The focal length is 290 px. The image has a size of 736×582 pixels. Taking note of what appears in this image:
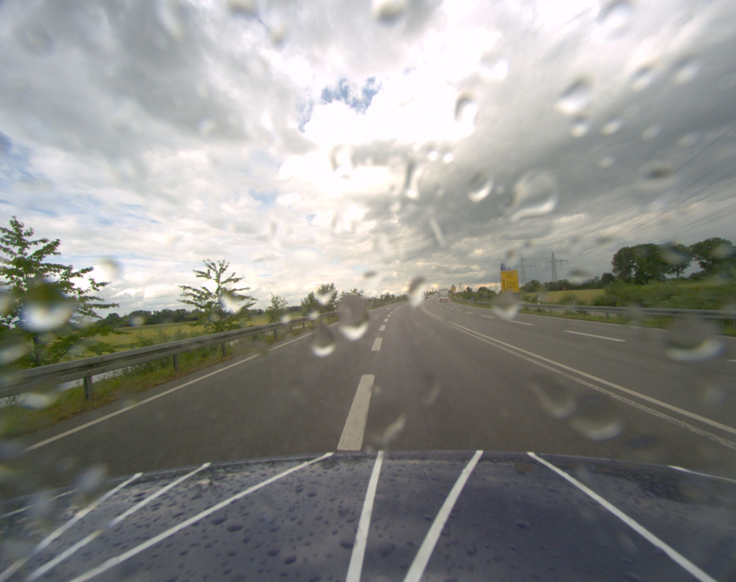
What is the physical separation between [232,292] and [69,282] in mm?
9755

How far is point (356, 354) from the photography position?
904 cm

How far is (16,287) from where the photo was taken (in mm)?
9922

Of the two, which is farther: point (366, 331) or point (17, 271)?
point (366, 331)

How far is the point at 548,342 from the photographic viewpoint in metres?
9.95

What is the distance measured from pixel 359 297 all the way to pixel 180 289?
53603mm

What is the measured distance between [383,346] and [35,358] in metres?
11.1

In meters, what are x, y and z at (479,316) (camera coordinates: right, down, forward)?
(9.41, 2.13, 23.75)

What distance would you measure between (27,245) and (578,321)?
967 inches

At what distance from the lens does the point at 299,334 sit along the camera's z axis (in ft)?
48.1

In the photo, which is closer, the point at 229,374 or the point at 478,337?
the point at 229,374

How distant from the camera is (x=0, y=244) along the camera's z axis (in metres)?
9.65

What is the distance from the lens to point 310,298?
133ft

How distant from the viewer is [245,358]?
916cm

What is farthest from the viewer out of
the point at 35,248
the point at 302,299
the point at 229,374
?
the point at 302,299

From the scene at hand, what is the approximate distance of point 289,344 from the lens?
11.6 m

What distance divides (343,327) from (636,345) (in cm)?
1378

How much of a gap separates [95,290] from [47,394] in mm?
8314

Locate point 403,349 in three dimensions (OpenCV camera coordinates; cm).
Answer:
(123, 198, 977)

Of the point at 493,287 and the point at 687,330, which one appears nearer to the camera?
the point at 687,330

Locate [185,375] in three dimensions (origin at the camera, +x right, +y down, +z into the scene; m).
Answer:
(-4.50, 2.10, 7.34)

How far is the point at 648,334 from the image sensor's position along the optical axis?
35.1ft

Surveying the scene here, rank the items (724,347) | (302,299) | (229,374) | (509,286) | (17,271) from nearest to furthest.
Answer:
(229,374)
(724,347)
(17,271)
(509,286)
(302,299)
